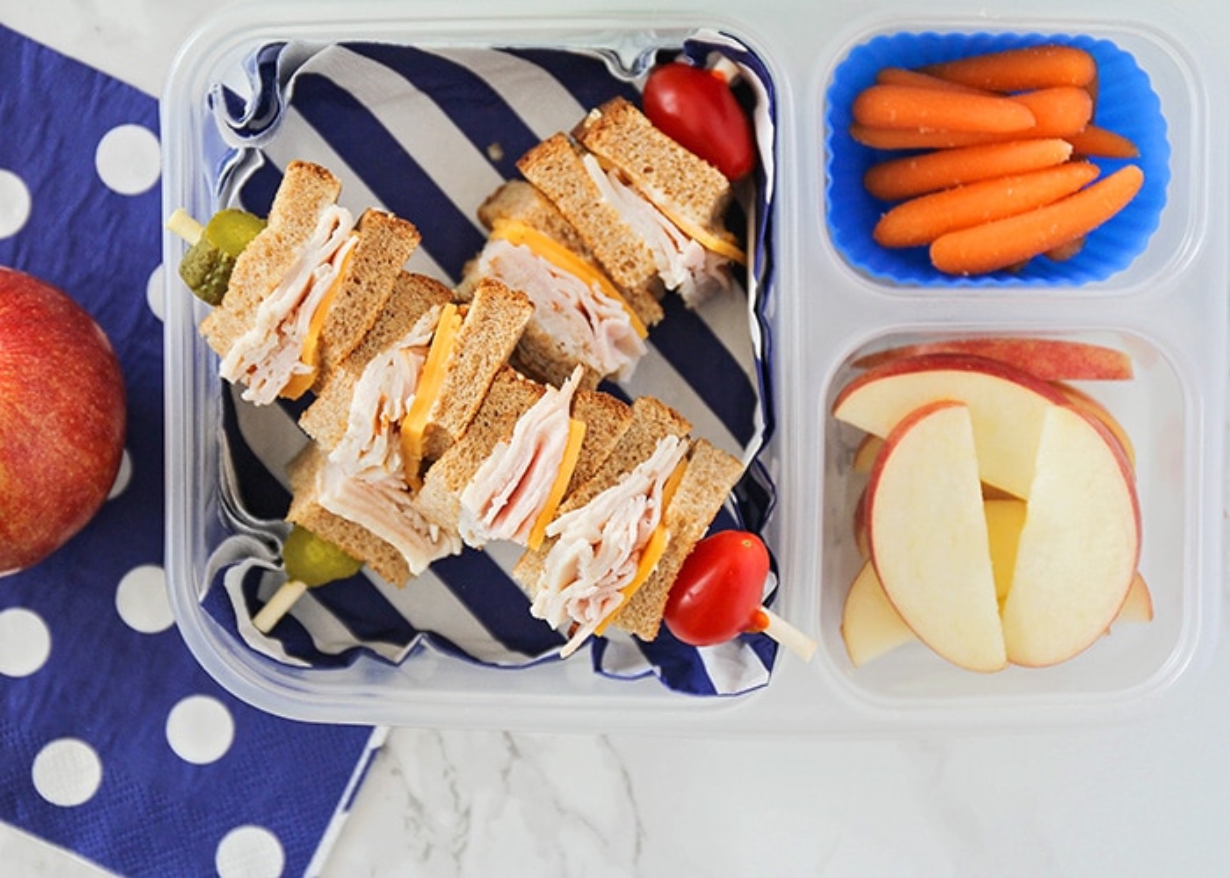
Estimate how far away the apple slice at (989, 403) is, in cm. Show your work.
Endpoints: (842, 391), (1035, 474)
True size ~ 5.0 cm
Size in the image = sqrt((1035 - 842)**2 + (474 - 391)**2) = 210 px
Focal length ~ 1880 px
Distance from the camera = focal length * true size / size in the image = 1880 * 5.0 / 210 = 44.8 cm
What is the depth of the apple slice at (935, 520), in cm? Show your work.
Endpoints: (931, 403), (973, 672)
True size ~ 6.4 cm
Size in the image = sqrt((973 - 931)**2 + (672 - 403)**2) = 272 px
Distance from the camera = focal length * true size / size in the image = 1880 * 6.4 / 272 = 44.2 cm
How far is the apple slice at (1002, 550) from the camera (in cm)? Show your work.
Endpoints: (1002, 498), (1002, 603)
True size ~ 2.5 cm
Size in the image = 603 - 498 = 105 px
Distance from the camera = focal length * true size / size in the image = 1880 * 2.5 / 105 = 44.8 cm
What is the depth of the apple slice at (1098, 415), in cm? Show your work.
Endpoints: (1058, 382), (1135, 463)
True size ~ 2.7 cm
Size in the image = sqrt((1135 - 1058)**2 + (463 - 382)**2) = 112 px
Distance from the camera = focal length * true size / size in the image = 1880 * 2.7 / 112 = 45.3 cm
